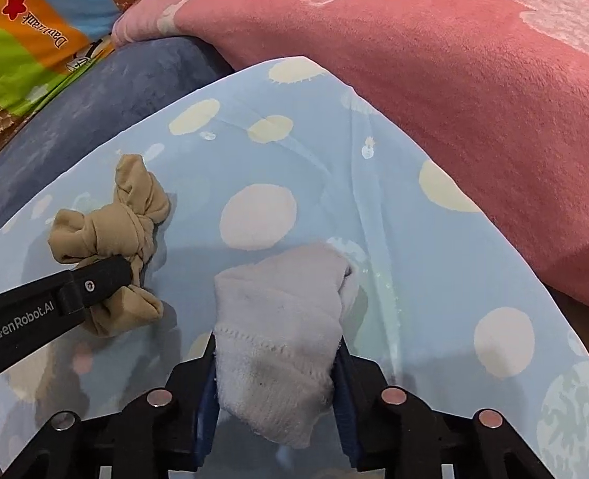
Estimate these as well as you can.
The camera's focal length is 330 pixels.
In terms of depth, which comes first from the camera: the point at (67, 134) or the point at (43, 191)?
the point at (43, 191)
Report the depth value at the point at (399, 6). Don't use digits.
two hundred twenty-three millimetres
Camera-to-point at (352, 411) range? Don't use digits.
seventy-six millimetres
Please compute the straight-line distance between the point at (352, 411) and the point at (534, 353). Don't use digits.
ninety millimetres
